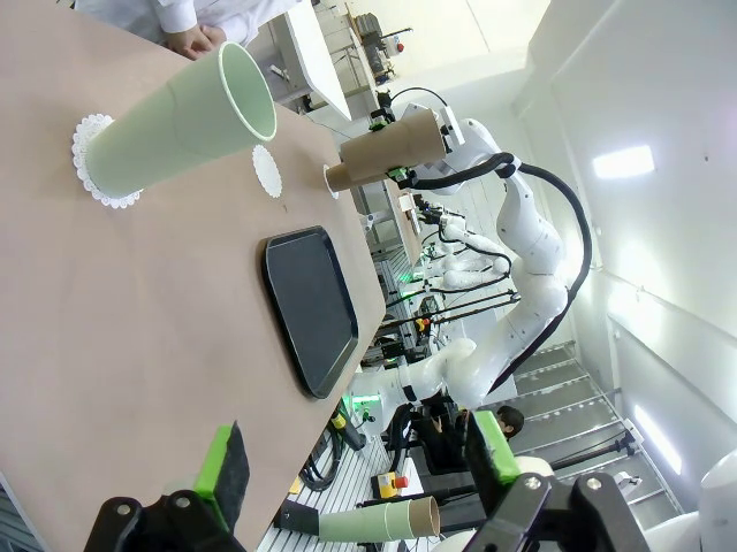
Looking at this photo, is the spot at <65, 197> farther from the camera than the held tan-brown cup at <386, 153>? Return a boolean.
false
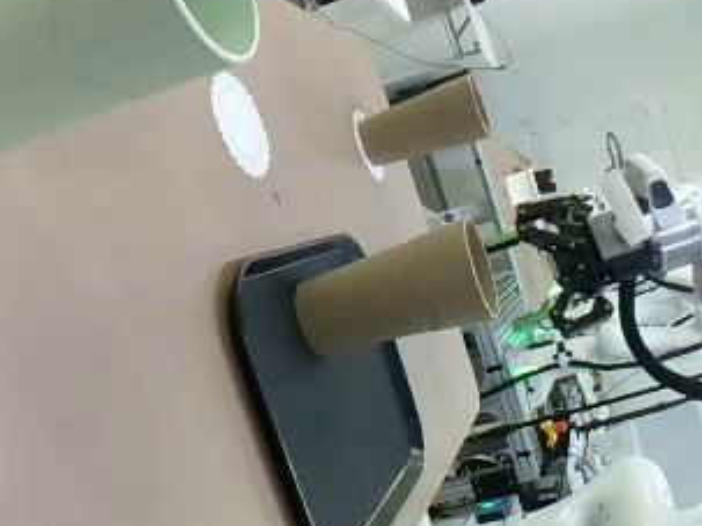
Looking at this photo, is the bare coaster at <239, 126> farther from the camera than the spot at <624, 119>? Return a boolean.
false
